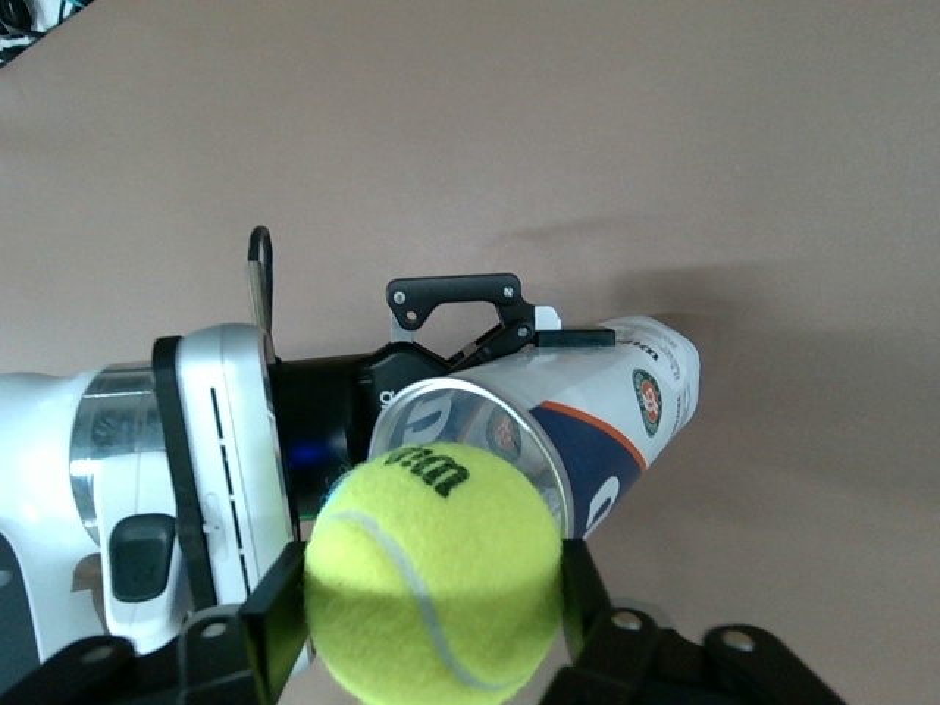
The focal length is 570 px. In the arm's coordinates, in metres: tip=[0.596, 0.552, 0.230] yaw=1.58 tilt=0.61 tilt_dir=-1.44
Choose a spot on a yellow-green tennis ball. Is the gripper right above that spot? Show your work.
Yellow-green tennis ball: at (432, 576)
Going straight down, the gripper lands at: (436, 561)
Error right in the picture ~ 0.026 m
Error up in the picture ~ 0.023 m (measured parallel to the ground, though from here the point appears below the landing spot)
Picture right, in the arm's axes = (cos(yaw), sin(yaw)) = (cos(1.58), sin(1.58)) = (-0.009, 1.000)
Picture up, in the arm's axes = (-sin(yaw), cos(yaw)) = (-1.000, -0.009)
Move = error right * picture right + error up * picture up = 0.026 * (-0.009, 1.000) + 0.023 * (-1.000, -0.009) = (-0.023, 0.026) m
Goal = tip + move = (0.596, 0.552) + (-0.023, 0.026) = (0.573, 0.578) m
Distance to move = sqrt((-0.023)**2 + 0.026**2) = 0.035 m
Lined up (within 0.02 m)? 0.035 >= 0.02, so no
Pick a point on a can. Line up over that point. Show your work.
Can: at (582, 417)
Going straight down, the gripper lands at: (436, 561)
Error right in the picture ~ 0.019 m
Error up in the picture ~ 0.032 m
Picture right, in the arm's axes = (cos(yaw), sin(yaw)) = (cos(1.58), sin(1.58)) = (-0.009, 1.000)
Picture up, in the arm's axes = (-sin(yaw), cos(yaw)) = (-1.000, -0.009)
Move = error right * picture right + error up * picture up = 0.019 * (-0.009, 1.000) + 0.032 * (-1.000, -0.009) = (-0.032, 0.019) m
Goal = tip + move = (0.596, 0.552) + (-0.032, 0.019) = (0.564, 0.571) m
Distance to move = sqrt((-0.032)**2 + 0.019**2) = 0.037 m
Already lined up (within 0.02 m)? 0.037 >= 0.02, so no
